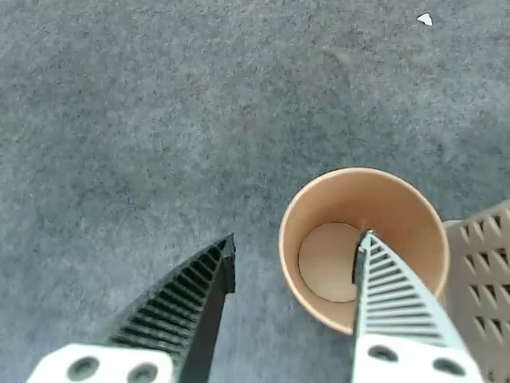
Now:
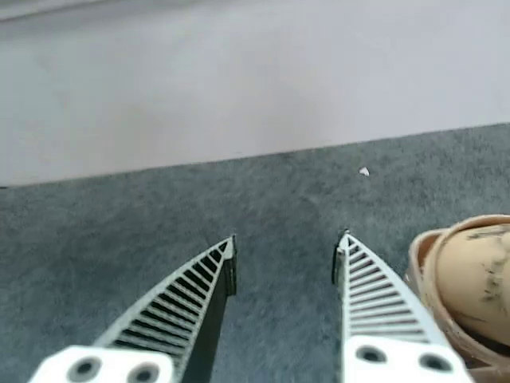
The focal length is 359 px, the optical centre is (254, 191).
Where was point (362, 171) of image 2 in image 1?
[421, 18]
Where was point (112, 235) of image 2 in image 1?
[44, 88]
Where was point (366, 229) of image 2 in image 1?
[416, 107]
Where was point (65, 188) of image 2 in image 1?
out of view
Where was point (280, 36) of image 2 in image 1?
out of view
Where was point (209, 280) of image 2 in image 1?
on the gripper
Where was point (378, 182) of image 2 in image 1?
[444, 37]
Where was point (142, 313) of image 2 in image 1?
on the gripper
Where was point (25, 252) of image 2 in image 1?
out of view
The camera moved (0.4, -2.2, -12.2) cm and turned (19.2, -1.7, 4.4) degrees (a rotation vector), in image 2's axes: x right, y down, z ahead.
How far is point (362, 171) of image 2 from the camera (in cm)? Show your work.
Match in image 1: (421, 18)
Lens distortion: small
Corrected for the turn = (421, 18) rotated by (-19.2, 1.7, -4.4) degrees = (409, 137)
Disparity in x = 409 − 362 = 47 px
Pixels from centre = 409 − 254 = 155 px
Depth = (focal length × move right − pixels from centre × move ahead) ÷ disparity = (359 × 0.4 − 155 × (-12.2)) ÷ 47 = (143.6 − (-1891)) ÷ 47 = 2034.6 ÷ 47 = 43.3 cm
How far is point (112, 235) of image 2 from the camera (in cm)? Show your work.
Match in image 1: (44, 88)
Lens distortion: small
Corrected for the turn = (44, 88) rotated by (-19.2, 1.7, -4.4) degrees = (62, 227)
Disparity in x = 62 − 112 = -50 px
Pixels from centre = 62 − 254 = -192 px
Depth = (focal length × move right − pixels from centre × move ahead) ÷ disparity = (359 × 0.4 − (-192) × (-12.2)) ÷ (-50) = (143.6 − 2342.4) ÷ (-50) = -2198.8 ÷ (-50) = 44.0 cm
